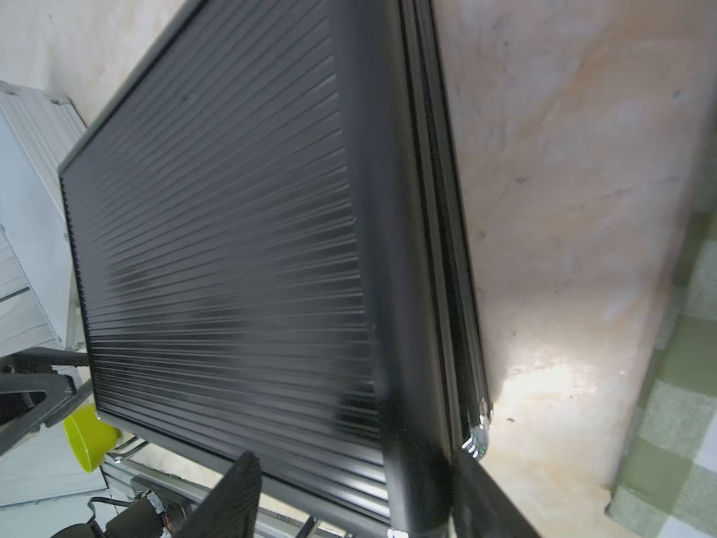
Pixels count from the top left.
In the real scene, the black case near (232, 232) and point (255, 29) are separated by 2.7 inches, point to point.
The estimated depth of point (338, 55) from the camera is 3.4 inches.
In terms of distance to the camera, between the black case near (232, 232) and point (72, 215) the larger belongs to point (72, 215).
